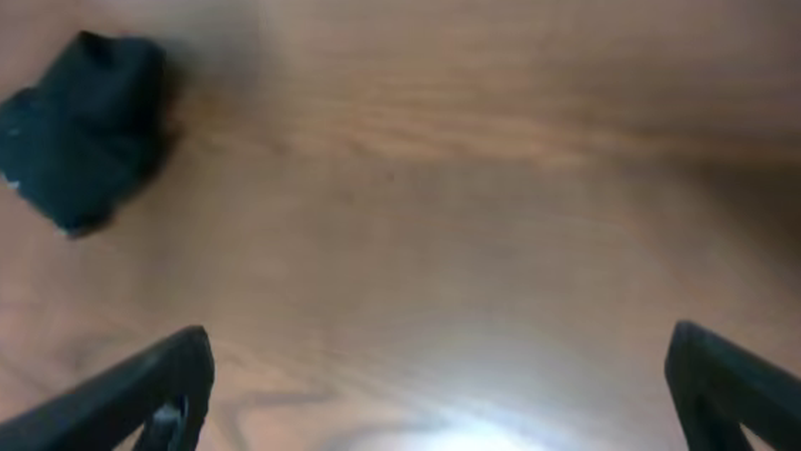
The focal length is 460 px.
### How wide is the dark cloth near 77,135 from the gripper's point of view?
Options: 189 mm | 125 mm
189 mm

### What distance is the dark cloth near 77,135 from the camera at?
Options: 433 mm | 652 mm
433 mm

